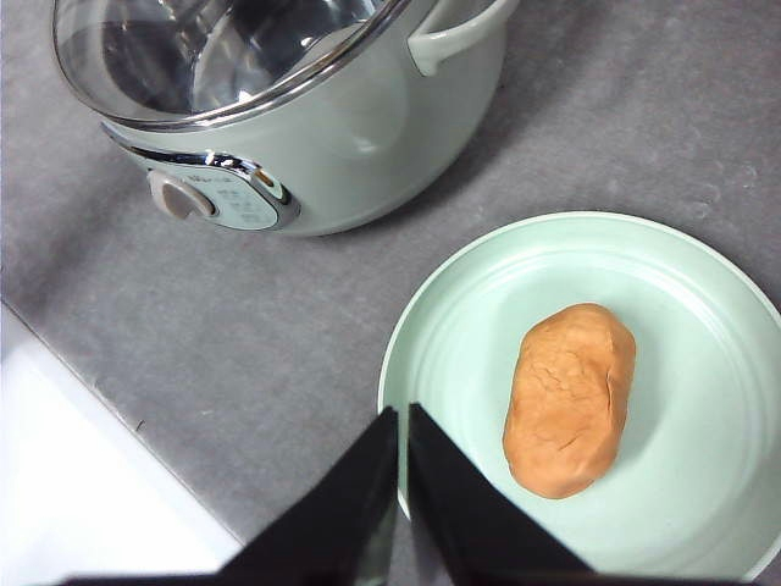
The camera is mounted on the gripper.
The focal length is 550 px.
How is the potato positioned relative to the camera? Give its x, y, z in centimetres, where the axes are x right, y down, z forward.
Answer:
(7.6, 3.0, 24.0)
